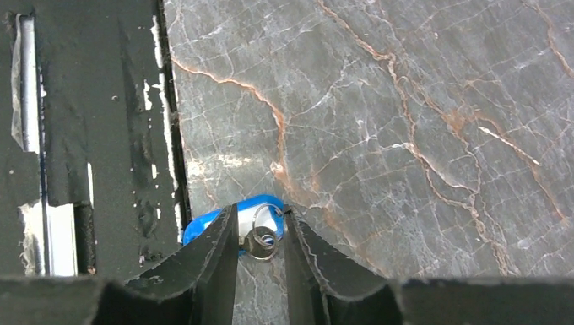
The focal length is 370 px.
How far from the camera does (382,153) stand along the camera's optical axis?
0.180 m

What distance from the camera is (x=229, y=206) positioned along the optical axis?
154mm

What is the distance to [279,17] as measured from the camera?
19.3 cm

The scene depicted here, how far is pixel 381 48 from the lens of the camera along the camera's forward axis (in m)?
0.194

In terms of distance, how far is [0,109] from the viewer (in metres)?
0.164

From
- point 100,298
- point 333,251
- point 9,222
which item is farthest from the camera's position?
point 9,222

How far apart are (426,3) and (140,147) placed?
0.550ft

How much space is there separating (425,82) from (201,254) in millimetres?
150

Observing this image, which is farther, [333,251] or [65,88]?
[65,88]

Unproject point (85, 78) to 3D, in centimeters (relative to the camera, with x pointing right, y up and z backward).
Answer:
(-9.9, 4.1, -17.4)

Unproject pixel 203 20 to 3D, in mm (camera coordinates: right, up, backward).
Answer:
(-44, 74, -189)

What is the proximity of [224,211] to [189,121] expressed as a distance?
0.195 feet

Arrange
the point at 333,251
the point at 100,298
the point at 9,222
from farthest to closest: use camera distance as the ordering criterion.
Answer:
the point at 9,222, the point at 333,251, the point at 100,298

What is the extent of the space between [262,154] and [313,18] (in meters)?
0.079

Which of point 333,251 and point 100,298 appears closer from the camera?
point 100,298

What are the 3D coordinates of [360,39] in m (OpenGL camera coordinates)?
(0.038, 0.064, -0.194)

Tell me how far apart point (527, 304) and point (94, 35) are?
0.667 feet

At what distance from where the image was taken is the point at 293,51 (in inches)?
7.44

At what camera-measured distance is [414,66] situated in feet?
0.633

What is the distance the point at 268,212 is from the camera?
6.24 inches

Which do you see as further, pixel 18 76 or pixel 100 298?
pixel 18 76

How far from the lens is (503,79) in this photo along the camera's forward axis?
0.196 m

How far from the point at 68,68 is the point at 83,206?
6.9 centimetres
